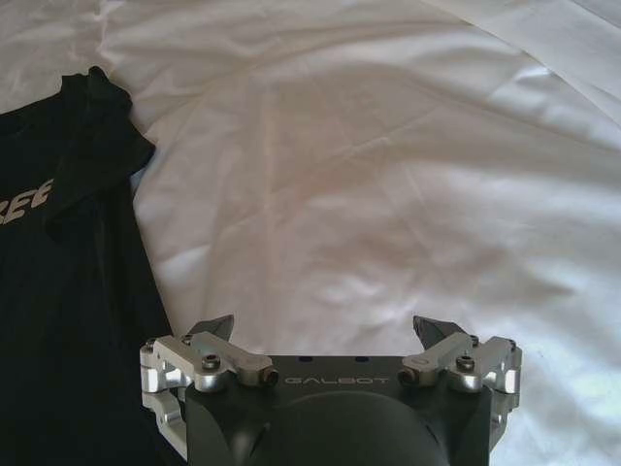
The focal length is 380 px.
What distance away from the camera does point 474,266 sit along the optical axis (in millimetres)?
257

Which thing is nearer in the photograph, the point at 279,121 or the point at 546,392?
the point at 546,392

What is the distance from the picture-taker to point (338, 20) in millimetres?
425

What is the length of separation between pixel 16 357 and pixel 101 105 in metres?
0.34

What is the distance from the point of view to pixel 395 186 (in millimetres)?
297

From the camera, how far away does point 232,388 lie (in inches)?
4.66

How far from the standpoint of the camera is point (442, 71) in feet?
1.11

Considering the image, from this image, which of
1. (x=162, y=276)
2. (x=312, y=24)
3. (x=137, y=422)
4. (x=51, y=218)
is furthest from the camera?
(x=312, y=24)

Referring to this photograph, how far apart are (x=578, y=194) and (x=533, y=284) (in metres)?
0.08

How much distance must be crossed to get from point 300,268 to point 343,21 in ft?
0.98

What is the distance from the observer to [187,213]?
1.173 feet

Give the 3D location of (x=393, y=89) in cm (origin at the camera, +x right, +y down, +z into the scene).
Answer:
(7.8, -13.2, 34.3)

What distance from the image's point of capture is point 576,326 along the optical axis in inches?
9.00

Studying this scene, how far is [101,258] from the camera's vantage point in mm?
342

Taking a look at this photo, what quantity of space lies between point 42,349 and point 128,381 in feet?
0.33

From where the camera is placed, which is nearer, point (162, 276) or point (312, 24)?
point (162, 276)

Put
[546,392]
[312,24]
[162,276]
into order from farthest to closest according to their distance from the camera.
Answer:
1. [312,24]
2. [162,276]
3. [546,392]

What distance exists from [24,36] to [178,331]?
2.910 feet

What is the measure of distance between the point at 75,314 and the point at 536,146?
1.326ft

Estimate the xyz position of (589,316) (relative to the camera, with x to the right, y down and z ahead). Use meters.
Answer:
(0.172, 0.049, 0.229)

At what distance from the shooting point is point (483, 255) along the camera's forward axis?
25.9 cm

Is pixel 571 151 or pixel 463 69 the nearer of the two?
pixel 571 151

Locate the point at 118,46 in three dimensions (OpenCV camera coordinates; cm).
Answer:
(-30.4, -30.7, 60.9)
